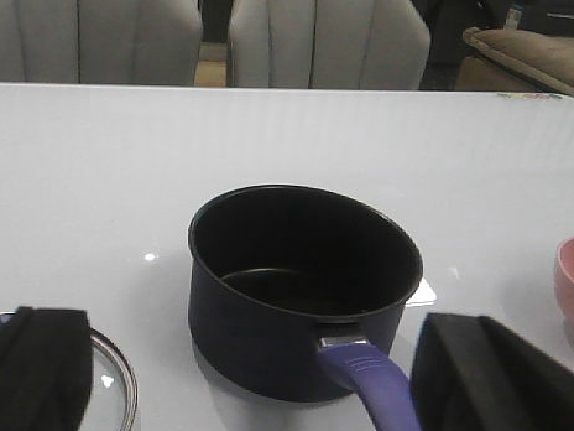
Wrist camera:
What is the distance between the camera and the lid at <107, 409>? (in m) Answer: approximately 0.401 m
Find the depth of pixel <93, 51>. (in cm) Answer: approximately 123.2 cm
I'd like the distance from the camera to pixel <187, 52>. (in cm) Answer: approximately 120.9 cm
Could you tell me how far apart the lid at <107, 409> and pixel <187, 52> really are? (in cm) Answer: approximately 93.0 cm
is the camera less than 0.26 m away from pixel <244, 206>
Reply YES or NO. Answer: NO
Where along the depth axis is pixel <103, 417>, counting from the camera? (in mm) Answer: approximately 395 mm
